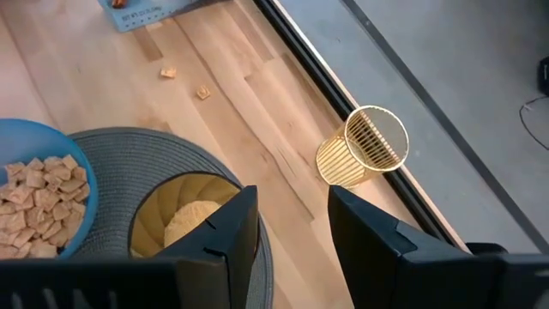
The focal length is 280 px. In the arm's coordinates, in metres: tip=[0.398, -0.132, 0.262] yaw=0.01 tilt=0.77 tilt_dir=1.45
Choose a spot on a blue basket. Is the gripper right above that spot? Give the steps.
Blue basket: at (31, 141)
Where the gripper would land: (253, 251)
Offset right in the picture ≈ -0.258 m
Offset up in the picture ≈ 0.110 m
Picture right, in the arm's axes = (cos(yaw), sin(yaw)) = (cos(0.01), sin(0.01)) = (1.000, 0.010)
Picture up, in the arm's axes = (-sin(yaw), cos(yaw)) = (-0.010, 1.000)
Move = offset right × picture right + offset up × picture up = -0.258 × (1.000, 0.010) + 0.110 × (-0.010, 1.000) = (-0.259, 0.107) m
Target = tip + move = (0.398, -0.132) + (-0.259, 0.107) = (0.139, -0.025) m
Length of the move = √((-0.259)² + 0.107²) = 0.280 m
Lined up (within 0.02 m)? 0.280 ≥ 0.02, so no
